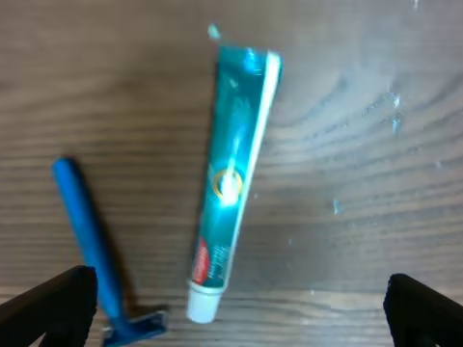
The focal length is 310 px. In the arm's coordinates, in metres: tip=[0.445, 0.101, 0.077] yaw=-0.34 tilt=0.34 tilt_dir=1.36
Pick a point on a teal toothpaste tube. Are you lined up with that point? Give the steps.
Teal toothpaste tube: at (233, 178)
Where the gripper would land: (244, 222)
Offset right in the image ≈ -0.006 m
Offset up in the image ≈ 0.025 m
Image right, in the arm's axes = (cos(yaw), sin(yaw)) = (cos(-0.34), sin(-0.34)) = (0.943, -0.333)
Image up, in the arm's axes = (-sin(yaw), cos(yaw)) = (0.333, 0.943)
Move = offset right × image right + offset up × image up = -0.006 × (0.943, -0.333) + 0.025 × (0.333, 0.943) = (0.003, 0.026) m
Target = tip + move = (0.445, 0.101) + (0.003, 0.026) = (0.448, 0.127) m
Distance to move = √(0.003² + 0.026²) = 0.026 m
Lined up (within 0.02 m)? 0.026 ≥ 0.02, so no
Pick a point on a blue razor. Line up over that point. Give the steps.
Blue razor: at (95, 245)
Where the gripper would land: (244, 222)
Offset right in the image ≈ -0.082 m
Offset up in the image ≈ -0.014 m
Image right, in the arm's axes = (cos(yaw), sin(yaw)) = (cos(-0.34), sin(-0.34)) = (0.943, -0.333)
Image up, in the arm's axes = (-sin(yaw), cos(yaw)) = (0.333, 0.943)
Move = offset right × image right + offset up × image up = -0.082 × (0.943, -0.333) + (-0.014) × (0.333, 0.943) = (-0.082, 0.014) m
Target = tip + move = (0.445, 0.101) + (-0.082, 0.014) = (0.363, 0.115) m
Distance to move = √((-0.082)² + 0.014²) = 0.083 m
Lined up before the move (within 0.02 m)? 0.083 ≥ 0.02, so no
